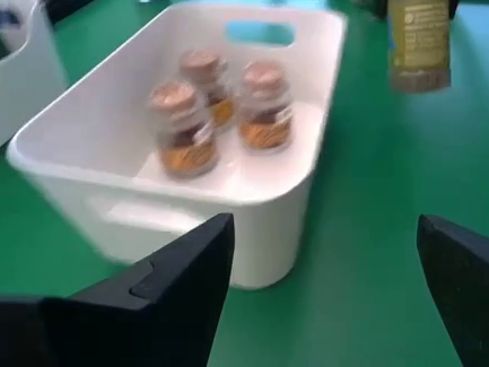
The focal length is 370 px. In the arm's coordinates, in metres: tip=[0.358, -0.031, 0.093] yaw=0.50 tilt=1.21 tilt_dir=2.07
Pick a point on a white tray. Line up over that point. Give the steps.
White tray: pixel (81, 148)
Spot straight below the gripper: (305, 361)
Offset right in the image ≈ -0.124 m
Offset up in the image ≈ 0.094 m
Image right, in the arm's axes = (cos(yaw), sin(yaw)) = (cos(0.50), sin(0.50)) = (0.878, 0.479)
Image up, in the arm's axes = (-sin(yaw), cos(yaw)) = (-0.479, 0.878)
Move = offset right × image right + offset up × image up = -0.124 × (0.878, 0.479) + 0.094 × (-0.479, 0.878) = (-0.154, 0.023) m
Target = tip + move = (0.358, -0.031) + (-0.154, 0.023) = (0.204, -0.008) m
Length of the move = √((-0.154)² + 0.023²) = 0.156 m
Lined up before the move (within 0.02 m)? 0.156 ≥ 0.02, so no
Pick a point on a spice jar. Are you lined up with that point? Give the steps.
Spice jar: pixel (186, 140)
Spot straight below the gripper: (305, 361)
Offset right in the image ≈ -0.071 m
Offset up in the image ≈ 0.118 m
Image right, in the arm's axes = (cos(yaw), sin(yaw)) = (cos(0.50), sin(0.50)) = (0.878, 0.479)
Image up, in the arm's axes = (-sin(yaw), cos(yaw)) = (-0.479, 0.878)
Move = offset right × image right + offset up × image up = -0.071 × (0.878, 0.479) + 0.118 × (-0.479, 0.878) = (-0.119, 0.070) m
Target = tip + move = (0.358, -0.031) + (-0.119, 0.070) = (0.239, 0.039) m
Length of the move = √((-0.119)² + 0.070²) = 0.138 m
Lined up (within 0.02 m)? 0.138 ≥ 0.02, so no
